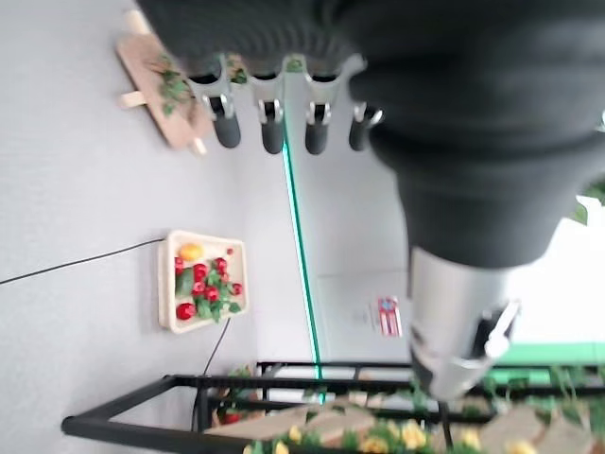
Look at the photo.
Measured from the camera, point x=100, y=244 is 33.8in away.
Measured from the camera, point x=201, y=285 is 45.6in away.
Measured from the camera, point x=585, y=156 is 2.5in away.
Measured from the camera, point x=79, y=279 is 31.0in away.
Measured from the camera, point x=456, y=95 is 2.3in away.
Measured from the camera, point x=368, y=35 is 2.4in away.
